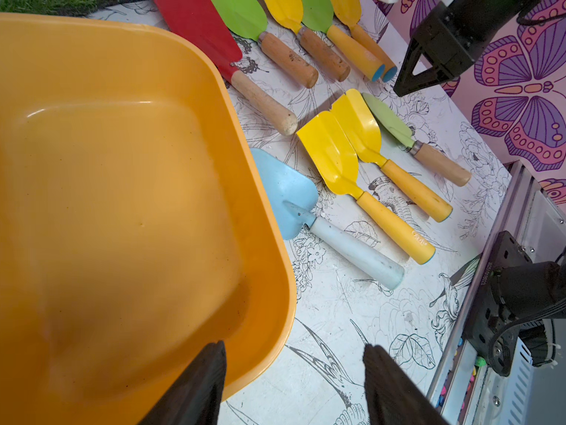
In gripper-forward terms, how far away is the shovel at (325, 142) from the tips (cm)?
22.4 centimeters

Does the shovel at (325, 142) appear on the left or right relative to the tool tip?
Right

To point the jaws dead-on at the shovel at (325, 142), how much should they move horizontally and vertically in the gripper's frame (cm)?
Right by 3.3 centimeters, then up by 3.2 centimeters

